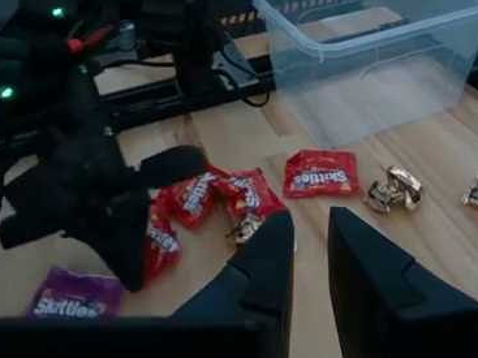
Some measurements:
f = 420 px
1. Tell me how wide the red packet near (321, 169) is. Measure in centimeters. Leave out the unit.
7.9
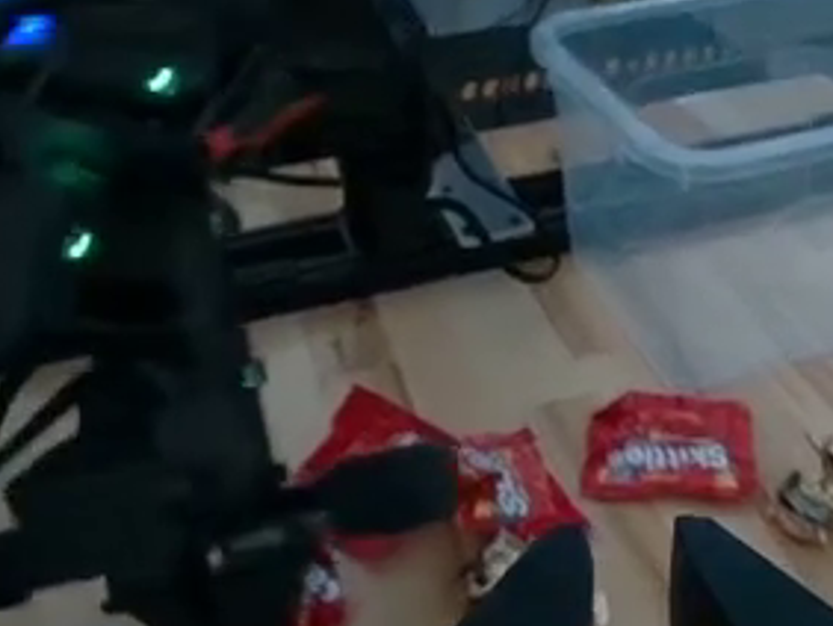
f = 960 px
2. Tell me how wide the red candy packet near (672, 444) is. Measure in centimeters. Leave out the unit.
8.0
